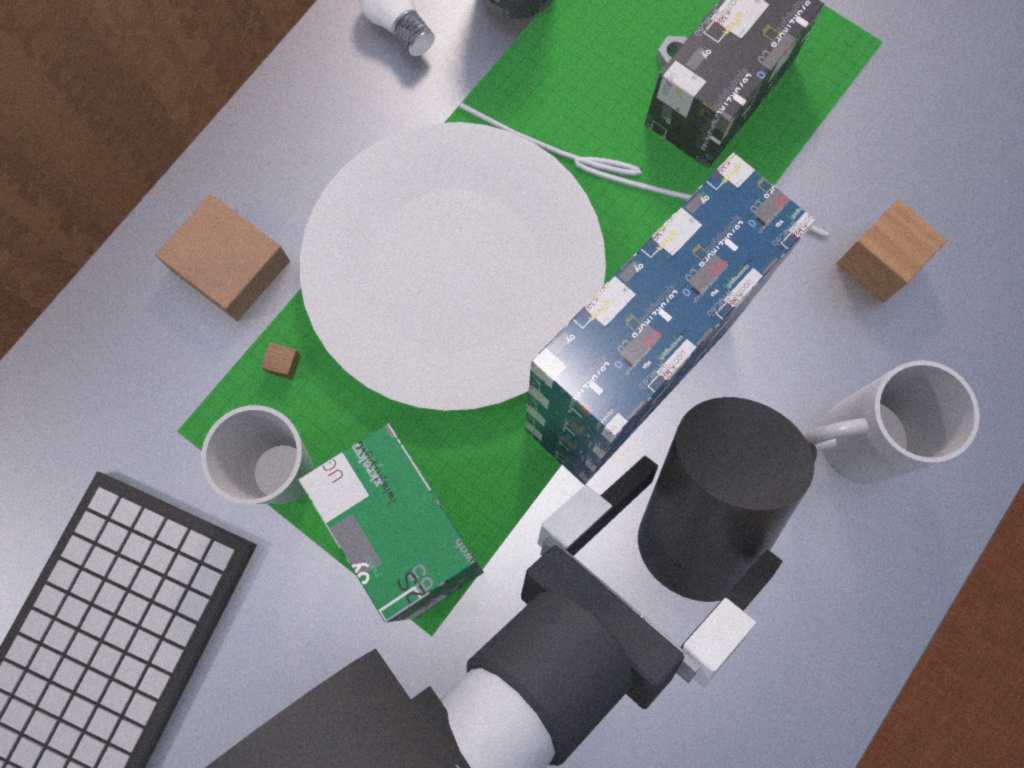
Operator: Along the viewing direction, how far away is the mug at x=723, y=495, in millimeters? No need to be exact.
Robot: Close to 537 mm.
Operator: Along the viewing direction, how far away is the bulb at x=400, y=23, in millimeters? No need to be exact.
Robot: Close to 745 mm.
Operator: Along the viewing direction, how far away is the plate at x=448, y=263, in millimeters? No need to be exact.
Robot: Close to 726 mm.
